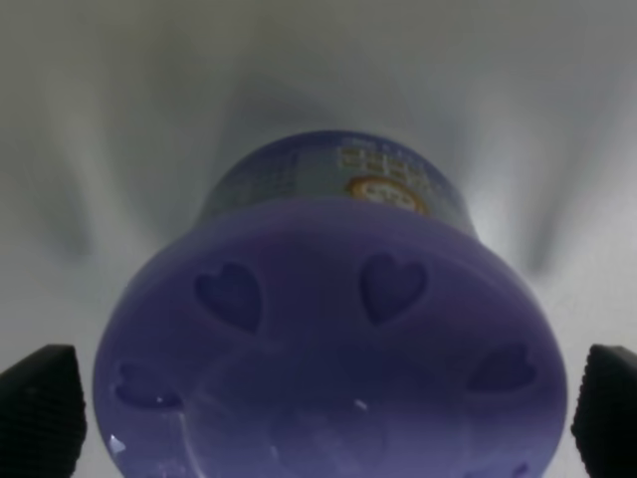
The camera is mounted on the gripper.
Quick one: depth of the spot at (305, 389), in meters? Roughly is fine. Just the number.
0.09
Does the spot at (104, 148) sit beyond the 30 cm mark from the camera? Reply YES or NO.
NO
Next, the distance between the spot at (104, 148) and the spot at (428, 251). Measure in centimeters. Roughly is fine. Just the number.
8
